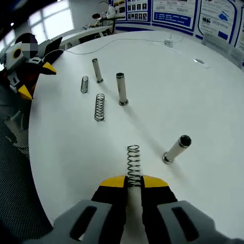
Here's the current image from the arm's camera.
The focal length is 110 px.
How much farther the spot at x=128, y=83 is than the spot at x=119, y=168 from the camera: 9.3 cm.
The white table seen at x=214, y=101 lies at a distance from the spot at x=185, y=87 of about 7.7 cm.
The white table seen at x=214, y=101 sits 17.1 cm from the camera.
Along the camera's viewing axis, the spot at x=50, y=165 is 13.6 cm out.
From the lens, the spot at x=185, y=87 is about 20.1 cm away.
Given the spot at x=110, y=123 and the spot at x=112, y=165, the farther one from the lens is the spot at x=110, y=123.
